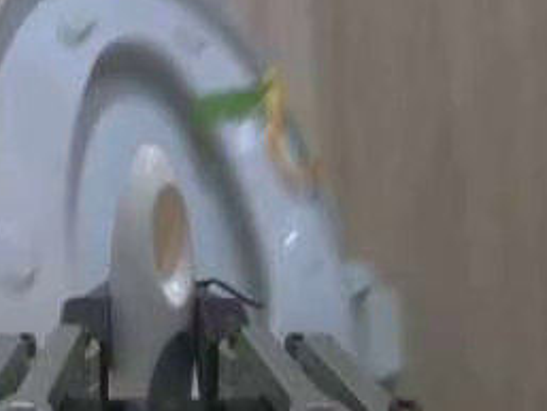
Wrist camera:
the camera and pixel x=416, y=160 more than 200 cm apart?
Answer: nope
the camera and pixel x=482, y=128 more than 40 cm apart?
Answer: yep
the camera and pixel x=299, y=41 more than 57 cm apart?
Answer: yep
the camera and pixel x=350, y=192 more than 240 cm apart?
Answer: nope
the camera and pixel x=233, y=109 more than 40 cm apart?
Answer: yep
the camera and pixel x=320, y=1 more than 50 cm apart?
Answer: yep
